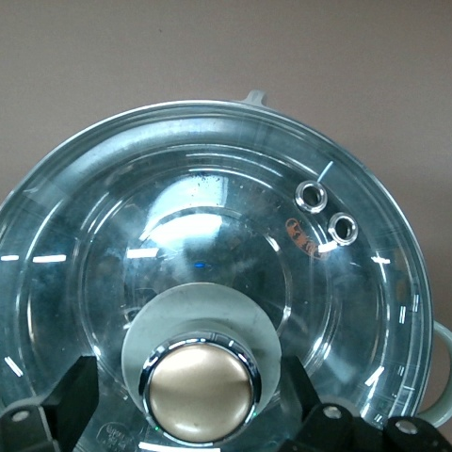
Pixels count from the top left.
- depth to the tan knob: 13 cm.
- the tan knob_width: 4 cm.
